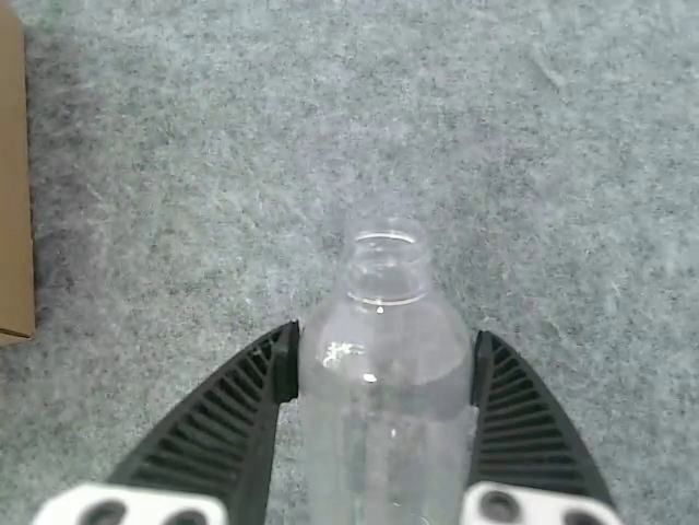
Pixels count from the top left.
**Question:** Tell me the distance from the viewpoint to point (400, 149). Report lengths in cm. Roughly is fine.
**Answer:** Around 23 cm

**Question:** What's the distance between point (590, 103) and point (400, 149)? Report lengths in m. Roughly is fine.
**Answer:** Around 0.10 m

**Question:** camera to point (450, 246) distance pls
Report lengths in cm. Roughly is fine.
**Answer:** Around 21 cm

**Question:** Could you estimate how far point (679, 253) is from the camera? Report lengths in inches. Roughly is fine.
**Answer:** Around 8 in

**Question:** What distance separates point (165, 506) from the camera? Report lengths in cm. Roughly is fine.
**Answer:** Around 7 cm

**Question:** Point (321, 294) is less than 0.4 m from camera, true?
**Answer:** Yes

